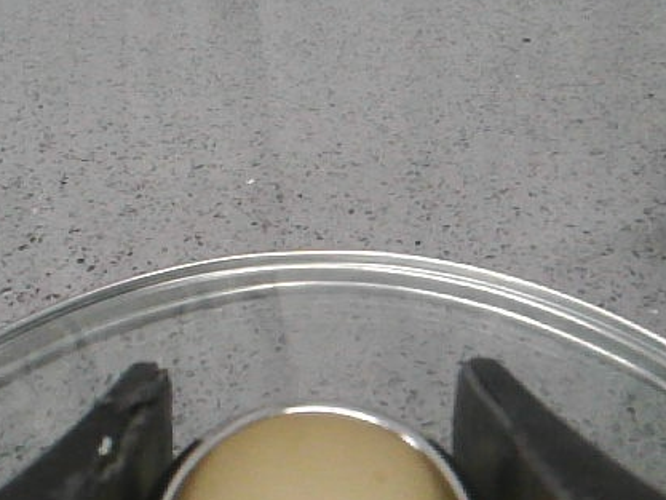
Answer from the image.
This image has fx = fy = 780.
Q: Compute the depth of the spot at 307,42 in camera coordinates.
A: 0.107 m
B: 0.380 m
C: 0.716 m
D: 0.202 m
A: B
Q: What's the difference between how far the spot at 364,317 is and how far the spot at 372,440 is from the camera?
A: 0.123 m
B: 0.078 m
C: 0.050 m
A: A
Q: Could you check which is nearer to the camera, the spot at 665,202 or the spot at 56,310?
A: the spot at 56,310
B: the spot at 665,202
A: A
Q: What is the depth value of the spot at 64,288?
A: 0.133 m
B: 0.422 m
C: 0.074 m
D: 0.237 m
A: D
